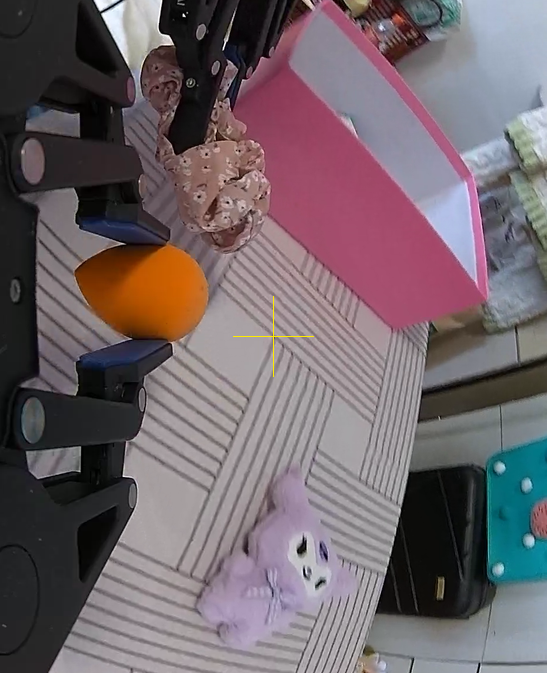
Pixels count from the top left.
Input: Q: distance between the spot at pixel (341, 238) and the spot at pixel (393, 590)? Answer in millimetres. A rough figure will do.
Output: 814
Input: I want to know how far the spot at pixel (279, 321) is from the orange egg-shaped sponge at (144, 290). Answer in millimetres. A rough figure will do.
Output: 206
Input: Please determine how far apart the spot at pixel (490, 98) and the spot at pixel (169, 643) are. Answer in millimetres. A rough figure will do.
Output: 1720
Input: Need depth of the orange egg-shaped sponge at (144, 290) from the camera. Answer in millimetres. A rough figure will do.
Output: 136
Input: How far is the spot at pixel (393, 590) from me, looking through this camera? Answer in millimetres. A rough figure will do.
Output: 820
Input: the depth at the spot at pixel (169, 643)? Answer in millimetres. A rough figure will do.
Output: 208
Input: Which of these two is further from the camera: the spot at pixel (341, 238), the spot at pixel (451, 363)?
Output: spot at pixel (451, 363)
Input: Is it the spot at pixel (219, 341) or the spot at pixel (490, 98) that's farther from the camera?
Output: spot at pixel (490, 98)
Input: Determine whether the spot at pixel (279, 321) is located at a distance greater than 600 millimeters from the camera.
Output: No
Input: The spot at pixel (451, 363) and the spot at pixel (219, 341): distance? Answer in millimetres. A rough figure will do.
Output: 1279
